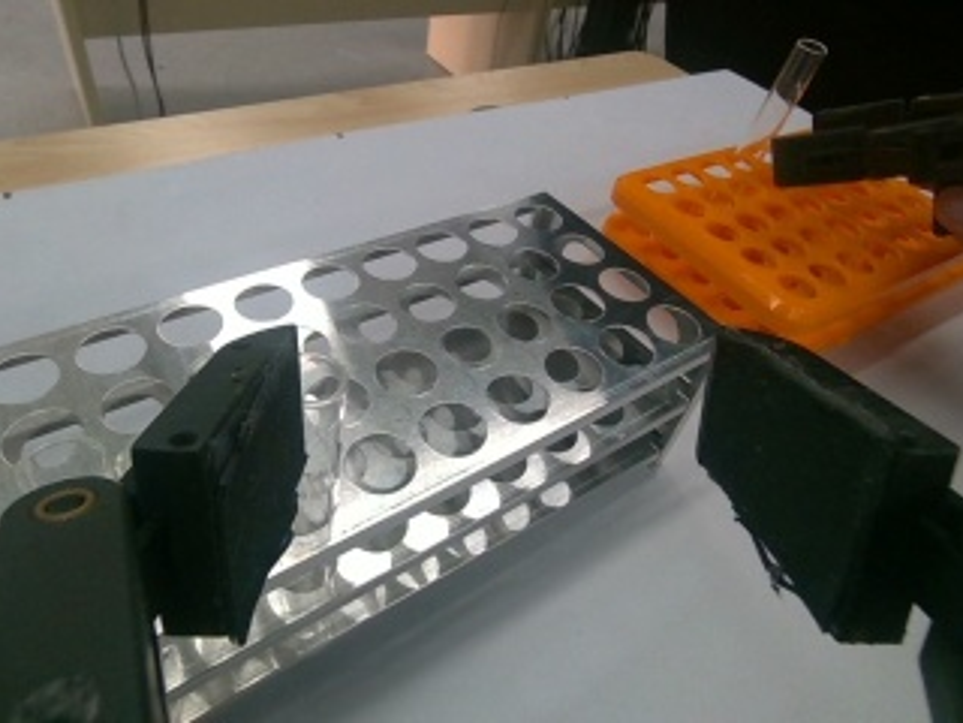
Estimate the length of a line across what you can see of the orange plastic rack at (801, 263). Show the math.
Real size ≈ 19.2 cm
Opposite edges: (609, 222), (956, 282)
Size in the image = √((956 − 609)² + (282 − 222)²) = 352 px
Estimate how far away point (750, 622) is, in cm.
22.9
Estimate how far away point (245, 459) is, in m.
0.076
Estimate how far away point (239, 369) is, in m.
0.086
